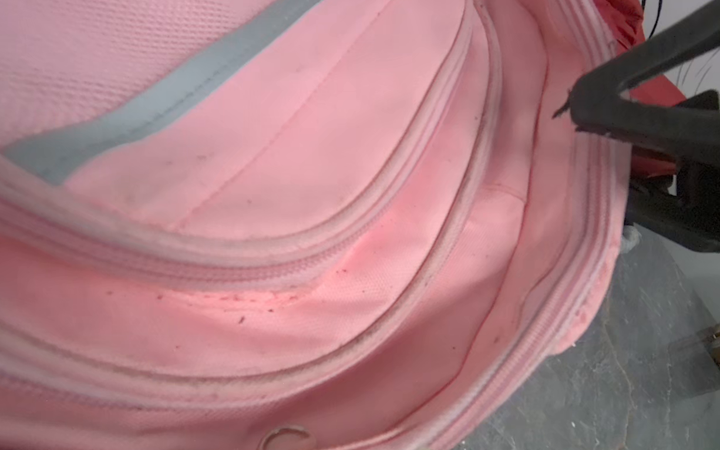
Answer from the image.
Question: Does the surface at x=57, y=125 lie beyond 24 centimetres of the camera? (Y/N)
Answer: N.

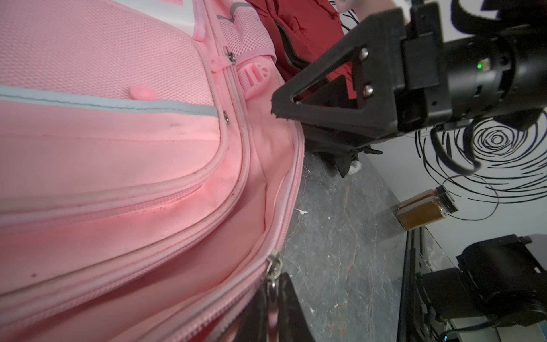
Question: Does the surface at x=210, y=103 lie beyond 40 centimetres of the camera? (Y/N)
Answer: N.

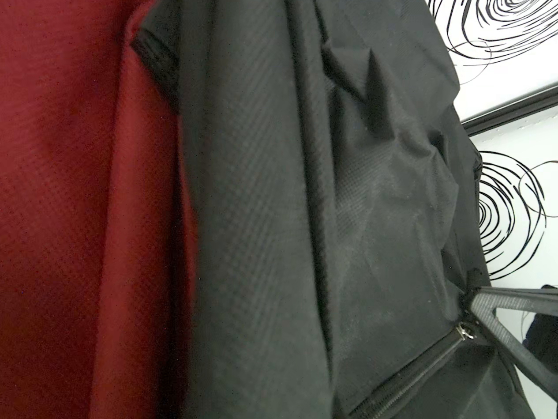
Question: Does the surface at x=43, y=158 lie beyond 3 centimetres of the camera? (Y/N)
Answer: Y.

